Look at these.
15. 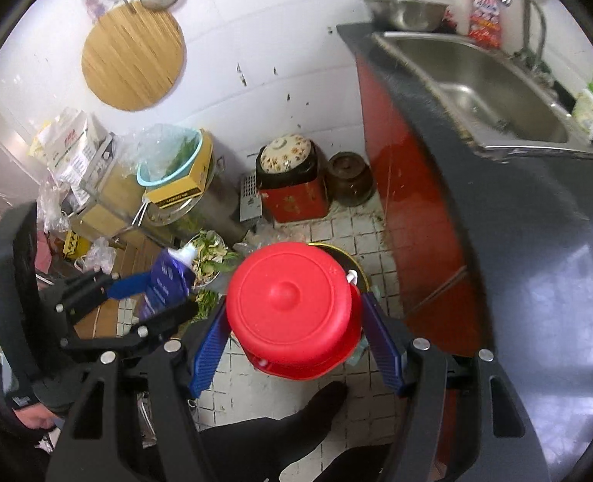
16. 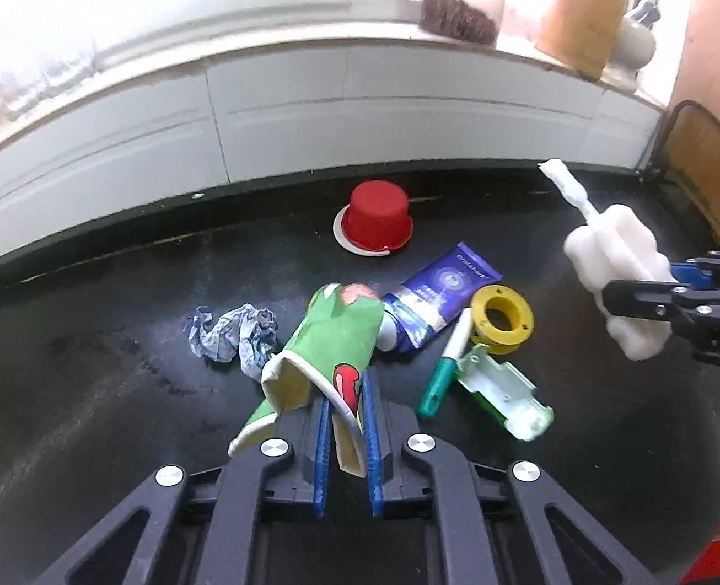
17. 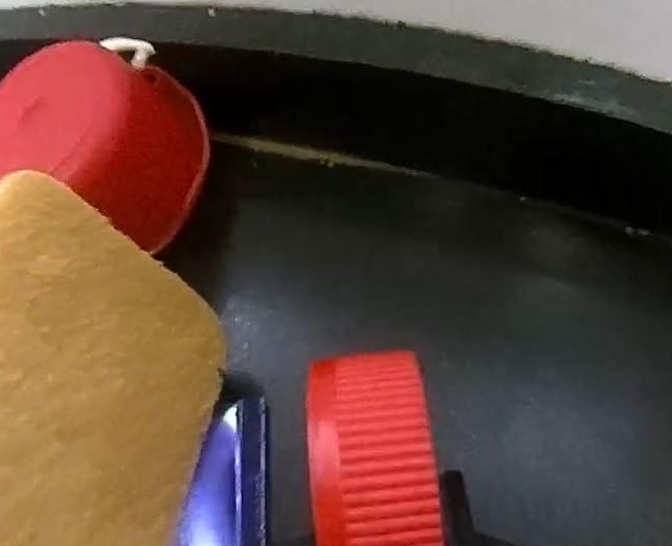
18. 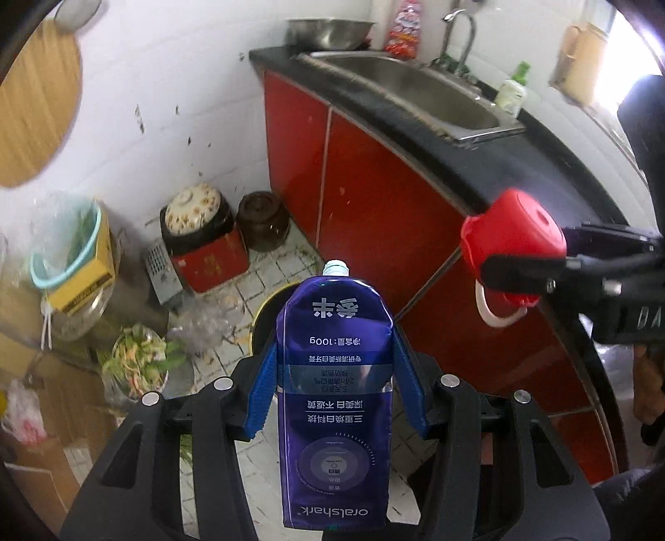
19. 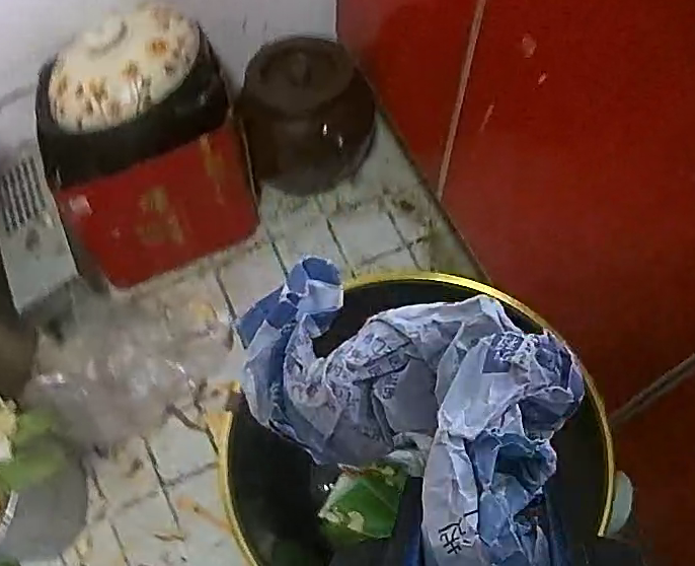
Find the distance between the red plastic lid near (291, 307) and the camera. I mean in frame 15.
The distance between the lens and the red plastic lid near (291, 307) is 8.8cm.
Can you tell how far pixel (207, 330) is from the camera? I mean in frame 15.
In camera coordinates, pixel (207, 330) has a depth of 8.5cm.
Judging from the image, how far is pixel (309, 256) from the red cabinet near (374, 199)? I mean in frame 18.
From pixel (309, 256) to the red cabinet near (374, 199) it is 59.9cm.
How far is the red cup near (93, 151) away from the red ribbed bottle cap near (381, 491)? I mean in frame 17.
From the red cup near (93, 151) to the red ribbed bottle cap near (381, 491) it is 11.0cm.
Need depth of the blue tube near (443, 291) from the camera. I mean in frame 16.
The blue tube near (443, 291) is at a depth of 27.4cm.
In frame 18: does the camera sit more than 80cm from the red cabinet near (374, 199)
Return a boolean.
False
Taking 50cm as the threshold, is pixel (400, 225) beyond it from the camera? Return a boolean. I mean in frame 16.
False
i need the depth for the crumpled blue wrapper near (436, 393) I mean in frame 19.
Along the camera's viewing axis, the crumpled blue wrapper near (436, 393) is 10.8cm out.
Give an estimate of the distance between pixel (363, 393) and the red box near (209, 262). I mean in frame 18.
The distance separating pixel (363, 393) and the red box near (209, 262) is roughly 86.3cm.
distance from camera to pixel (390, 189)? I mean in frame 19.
Seen from the camera, pixel (390, 189) lies at a depth of 103.1cm.
